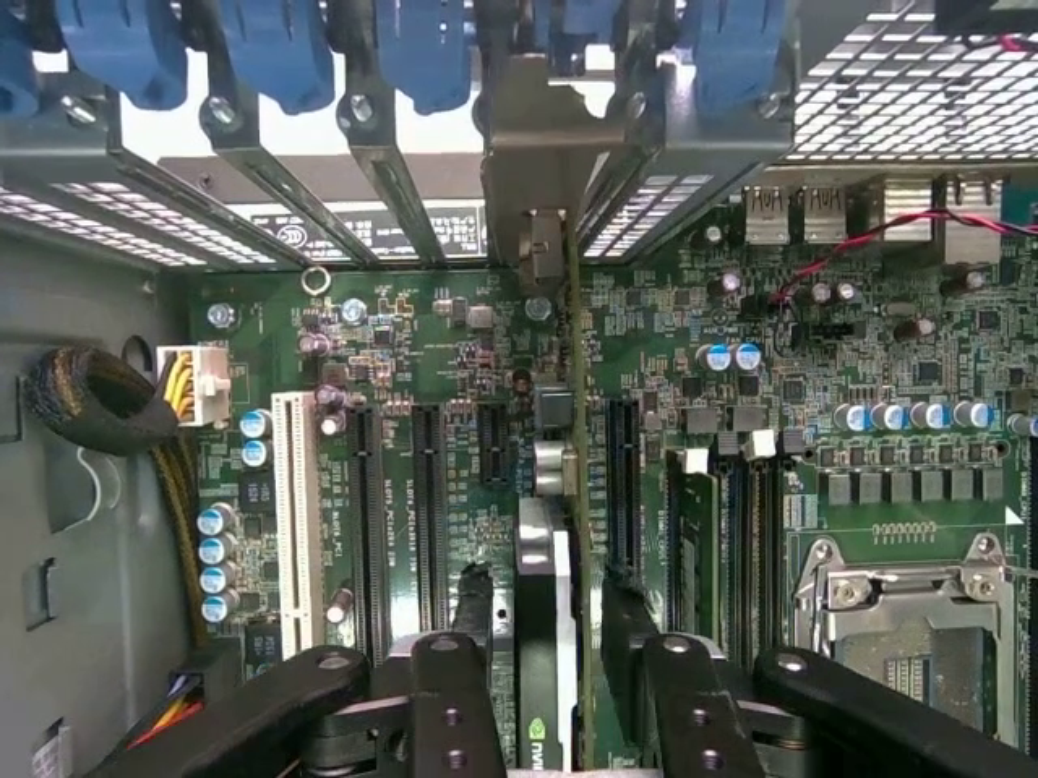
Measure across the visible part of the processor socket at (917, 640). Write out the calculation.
Actual span: about 7.6 cm
Endpoints: (795, 643), (1016, 639)
Span in the image = sqrt((1016 - 795)^2 + (643 - 639)^2) = 221 px
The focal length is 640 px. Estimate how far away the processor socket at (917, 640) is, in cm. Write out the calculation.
Depth = focal length * actual span / span in the image = 640 * 7.6 / 221 = 22.0 cm
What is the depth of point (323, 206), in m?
0.134
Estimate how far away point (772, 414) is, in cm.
20.8
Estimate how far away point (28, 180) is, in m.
0.103
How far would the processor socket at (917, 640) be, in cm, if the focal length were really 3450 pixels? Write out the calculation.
Depth = focal length * actual span / span in the image = 3450 * 7.6 / 221 = 118.6 cm
